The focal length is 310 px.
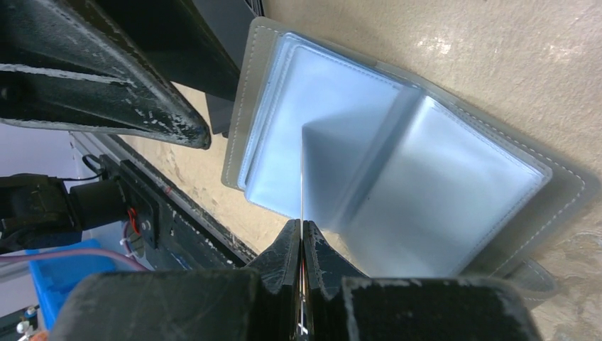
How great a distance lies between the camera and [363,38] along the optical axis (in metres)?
0.16

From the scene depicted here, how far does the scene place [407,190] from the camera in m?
0.15

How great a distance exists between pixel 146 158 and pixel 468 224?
38.5 centimetres

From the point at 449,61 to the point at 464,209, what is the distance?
0.06 m

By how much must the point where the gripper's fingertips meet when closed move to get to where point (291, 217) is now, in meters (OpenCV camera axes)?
(-0.007, -0.003, 0.025)

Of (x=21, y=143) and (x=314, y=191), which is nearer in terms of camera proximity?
(x=314, y=191)

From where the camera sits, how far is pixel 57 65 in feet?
0.35

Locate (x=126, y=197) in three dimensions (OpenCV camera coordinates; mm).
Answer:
(-249, 31, 422)

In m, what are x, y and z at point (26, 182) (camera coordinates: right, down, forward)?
(-0.331, 0.009, 0.360)

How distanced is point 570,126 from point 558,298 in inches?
2.78

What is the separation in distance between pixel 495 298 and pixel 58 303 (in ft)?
2.13

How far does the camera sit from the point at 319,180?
0.16 m

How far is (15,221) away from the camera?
0.33 meters

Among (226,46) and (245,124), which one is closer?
(245,124)

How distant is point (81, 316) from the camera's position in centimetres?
3.0

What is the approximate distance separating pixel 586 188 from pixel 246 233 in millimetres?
229

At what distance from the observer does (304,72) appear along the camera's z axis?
137 millimetres

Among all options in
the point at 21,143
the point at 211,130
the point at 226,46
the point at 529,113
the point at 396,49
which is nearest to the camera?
the point at 529,113

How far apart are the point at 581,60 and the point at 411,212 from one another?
0.08 metres

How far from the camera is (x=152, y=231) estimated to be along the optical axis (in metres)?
0.40

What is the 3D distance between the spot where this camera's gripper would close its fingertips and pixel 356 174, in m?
0.04

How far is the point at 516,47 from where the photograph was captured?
0.12 metres

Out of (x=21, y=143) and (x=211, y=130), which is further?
(x=21, y=143)

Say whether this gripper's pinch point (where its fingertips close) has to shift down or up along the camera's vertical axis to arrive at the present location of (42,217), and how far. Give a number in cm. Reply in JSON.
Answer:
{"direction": "down", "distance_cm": 2.2}

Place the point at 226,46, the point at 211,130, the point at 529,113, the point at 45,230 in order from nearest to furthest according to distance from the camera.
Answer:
1. the point at 529,113
2. the point at 226,46
3. the point at 211,130
4. the point at 45,230

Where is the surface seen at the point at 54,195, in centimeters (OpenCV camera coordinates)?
(-30.8, 2.5, 37.1)

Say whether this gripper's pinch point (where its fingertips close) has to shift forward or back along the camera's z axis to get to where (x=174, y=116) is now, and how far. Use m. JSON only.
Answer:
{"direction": "back", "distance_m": 0.028}
